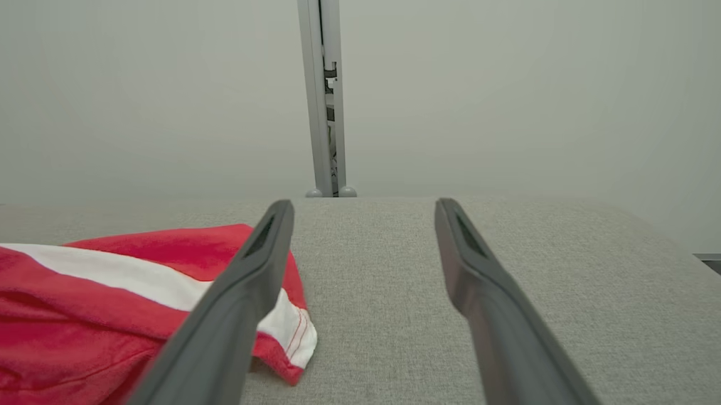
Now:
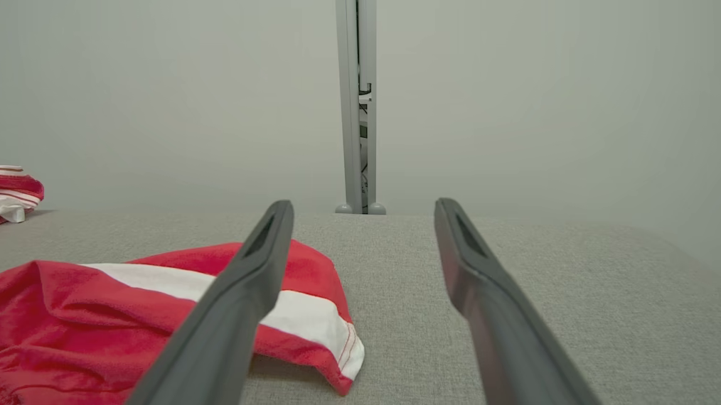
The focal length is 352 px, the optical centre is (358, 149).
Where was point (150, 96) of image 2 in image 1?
[102, 82]
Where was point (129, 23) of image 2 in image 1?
[74, 3]
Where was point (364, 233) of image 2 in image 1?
[327, 216]
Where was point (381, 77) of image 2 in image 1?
[347, 61]
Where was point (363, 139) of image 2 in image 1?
[331, 122]
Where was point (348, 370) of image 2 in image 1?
[297, 358]
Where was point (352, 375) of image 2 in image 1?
[302, 363]
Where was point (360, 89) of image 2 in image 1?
[325, 69]
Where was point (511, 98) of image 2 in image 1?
[479, 77]
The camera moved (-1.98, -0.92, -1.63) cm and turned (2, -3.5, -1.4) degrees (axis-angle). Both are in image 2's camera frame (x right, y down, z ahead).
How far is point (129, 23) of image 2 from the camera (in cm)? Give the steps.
In image 1: (74, 3)
Lens distortion: too large to triangulate
Depth by eye ≈ 65.3 cm
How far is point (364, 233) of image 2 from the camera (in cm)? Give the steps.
In image 1: (327, 216)
Lens distortion: small
Without the rotation = (327, 216) rotated by (-2, 3.5, 1.4) degrees = (347, 228)
Shift in x = 347 − 364 = -17 px
Pixels from centre = 347 − 358 = -11 px
Depth = (focal length × move right − pixels from centre × move ahead) / shift = (352 × (-1.98) − (-11) × (-1.63)) / (-17) = (-696.96 − 17.93) / (-17) = -714.89 / (-17) = 42.1 cm
